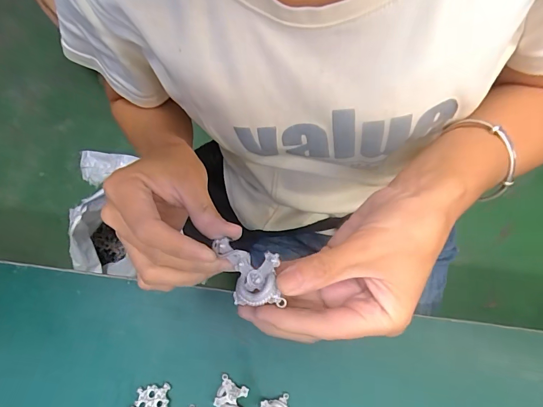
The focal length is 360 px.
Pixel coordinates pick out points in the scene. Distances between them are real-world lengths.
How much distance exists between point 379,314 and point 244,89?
0.17 meters

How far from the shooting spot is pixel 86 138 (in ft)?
3.71

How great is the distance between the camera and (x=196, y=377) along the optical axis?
0.35 metres

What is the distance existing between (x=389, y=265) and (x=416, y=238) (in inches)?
0.84

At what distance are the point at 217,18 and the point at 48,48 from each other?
1409mm

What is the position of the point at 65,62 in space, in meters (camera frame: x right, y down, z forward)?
(-0.730, -0.499, 1.245)

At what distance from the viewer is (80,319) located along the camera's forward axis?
370 mm

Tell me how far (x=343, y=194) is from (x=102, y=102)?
3.582ft

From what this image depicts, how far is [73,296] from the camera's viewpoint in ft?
1.21

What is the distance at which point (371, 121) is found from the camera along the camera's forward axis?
0.826 feet

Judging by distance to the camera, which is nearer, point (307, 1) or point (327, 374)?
point (307, 1)

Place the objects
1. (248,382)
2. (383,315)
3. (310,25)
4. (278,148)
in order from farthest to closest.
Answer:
(248,382)
(278,148)
(310,25)
(383,315)

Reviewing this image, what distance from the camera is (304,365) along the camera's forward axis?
0.37m

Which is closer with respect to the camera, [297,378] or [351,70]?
[351,70]

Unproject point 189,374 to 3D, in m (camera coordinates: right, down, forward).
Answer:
(-0.081, 0.169, 0.353)

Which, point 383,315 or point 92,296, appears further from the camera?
point 92,296

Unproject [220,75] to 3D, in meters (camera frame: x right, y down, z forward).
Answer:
(-0.035, -0.087, 0.244)

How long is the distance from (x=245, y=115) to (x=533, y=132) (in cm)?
23.8

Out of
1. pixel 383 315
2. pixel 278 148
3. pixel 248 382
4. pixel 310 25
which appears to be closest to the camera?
pixel 383 315

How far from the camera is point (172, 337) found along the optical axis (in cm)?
36.1

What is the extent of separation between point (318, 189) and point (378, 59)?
19.0 cm

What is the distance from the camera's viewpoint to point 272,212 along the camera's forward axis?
469 millimetres

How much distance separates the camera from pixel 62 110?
1161 millimetres
